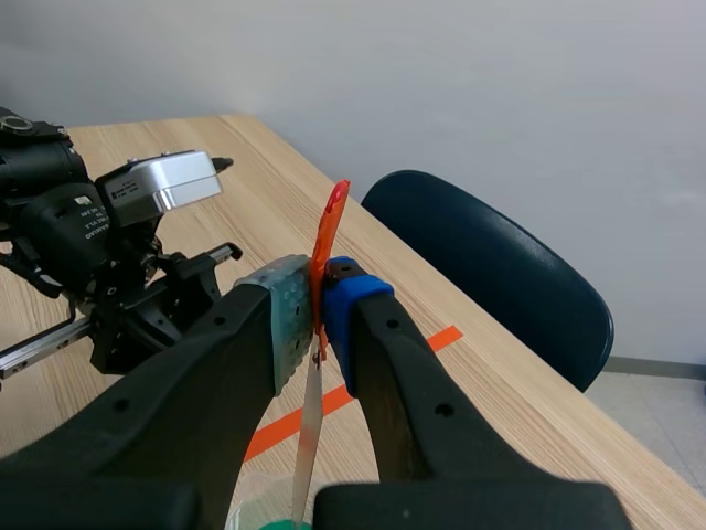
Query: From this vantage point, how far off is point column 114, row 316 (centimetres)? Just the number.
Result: 22.4
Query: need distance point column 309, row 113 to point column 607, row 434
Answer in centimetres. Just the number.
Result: 76.2
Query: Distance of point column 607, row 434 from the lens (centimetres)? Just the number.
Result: 46.6
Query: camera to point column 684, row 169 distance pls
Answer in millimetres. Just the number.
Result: 996
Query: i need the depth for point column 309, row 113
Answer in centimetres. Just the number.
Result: 90.2
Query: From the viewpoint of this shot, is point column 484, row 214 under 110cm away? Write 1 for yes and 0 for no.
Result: 1
